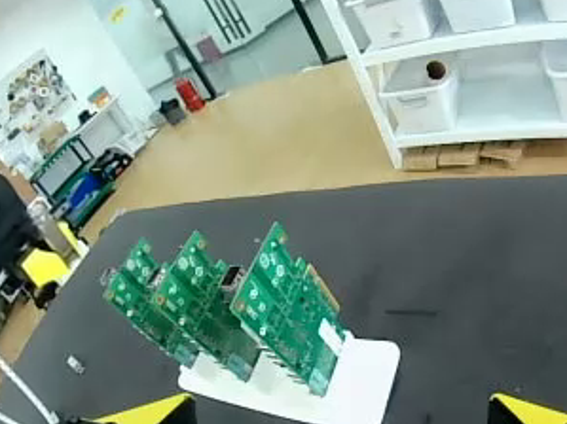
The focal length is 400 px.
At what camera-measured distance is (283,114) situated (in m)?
3.006

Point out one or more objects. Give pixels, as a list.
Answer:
- boards (232, 303)

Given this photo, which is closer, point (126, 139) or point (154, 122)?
point (126, 139)

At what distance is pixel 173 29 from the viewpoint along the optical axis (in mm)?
4023

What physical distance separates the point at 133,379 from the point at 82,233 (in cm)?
338.9

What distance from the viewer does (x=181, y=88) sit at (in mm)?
4474

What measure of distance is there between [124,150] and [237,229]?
4168 millimetres

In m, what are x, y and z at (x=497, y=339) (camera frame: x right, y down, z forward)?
(0.159, 0.095, 0.258)

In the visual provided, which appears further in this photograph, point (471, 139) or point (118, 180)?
point (118, 180)

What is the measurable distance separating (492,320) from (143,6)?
15.849ft

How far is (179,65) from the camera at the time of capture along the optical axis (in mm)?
4429

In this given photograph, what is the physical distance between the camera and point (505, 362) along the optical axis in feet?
0.791

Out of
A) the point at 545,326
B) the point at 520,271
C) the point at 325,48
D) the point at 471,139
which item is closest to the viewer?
the point at 545,326

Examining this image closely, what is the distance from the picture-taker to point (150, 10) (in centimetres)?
399.7

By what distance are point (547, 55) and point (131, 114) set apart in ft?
15.090

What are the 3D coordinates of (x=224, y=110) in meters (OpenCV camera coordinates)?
(-0.607, -1.016, 3.909)

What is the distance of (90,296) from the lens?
0.665 meters

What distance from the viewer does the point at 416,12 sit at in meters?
1.250
